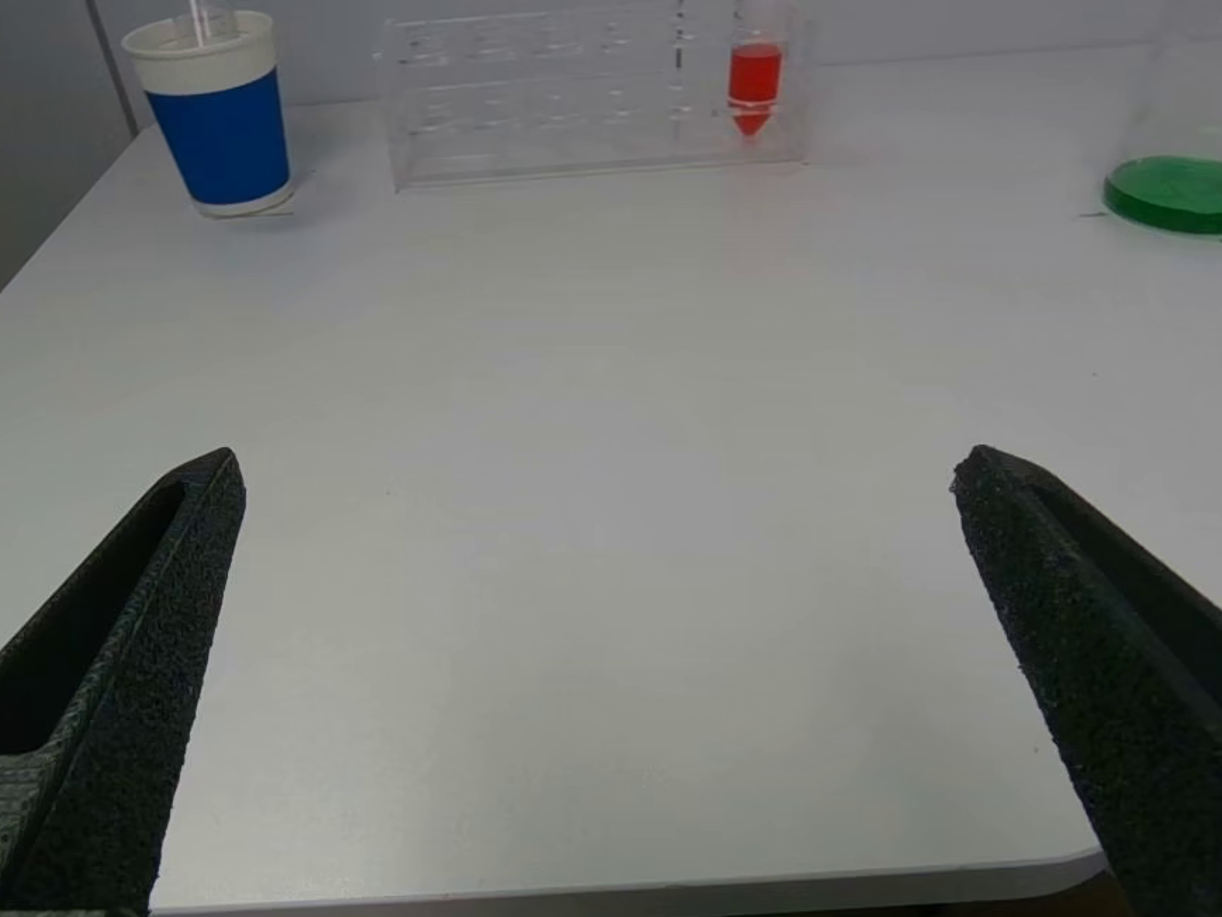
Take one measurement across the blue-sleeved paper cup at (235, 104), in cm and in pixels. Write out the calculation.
Physical size ~ 6.7 cm
Edges: (165, 136), (277, 85)
Size in pixels = sqrt((277 - 165)**2 + (136 - 85)**2) = 123 px
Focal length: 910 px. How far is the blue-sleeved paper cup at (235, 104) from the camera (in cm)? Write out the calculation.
Distance from the camera = focal length * physical size / size in pixels = 910 * 6.7 / 123 = 49.6 cm
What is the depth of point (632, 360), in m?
0.38
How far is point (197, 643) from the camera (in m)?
0.10
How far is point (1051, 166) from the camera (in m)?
0.50
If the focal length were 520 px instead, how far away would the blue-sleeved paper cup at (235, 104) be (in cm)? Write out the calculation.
Distance from the camera = focal length * physical size / size in pixels = 520 * 6.7 / 123 = 28.3 cm
